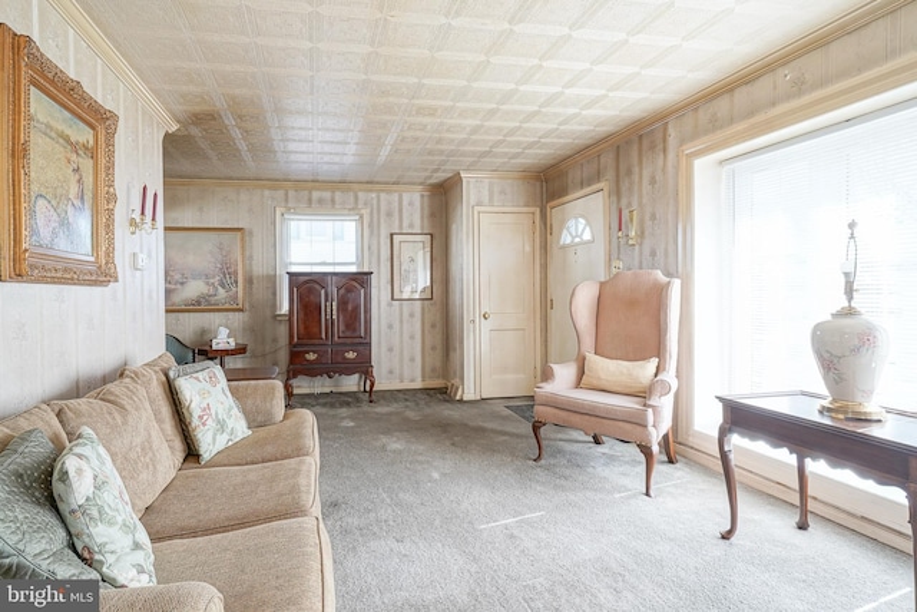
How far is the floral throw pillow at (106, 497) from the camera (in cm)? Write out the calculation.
Endpoints: (80, 427), (153, 585)
Physical size ≈ 39.5 cm
Size in pixels = √((153 - 80)² + (585 - 427)²) = 174 px
Focal length ≈ 500 px
Depth = focal length × physical size / size in pixels = 500 × 39.5 / 174 = 113.5 cm
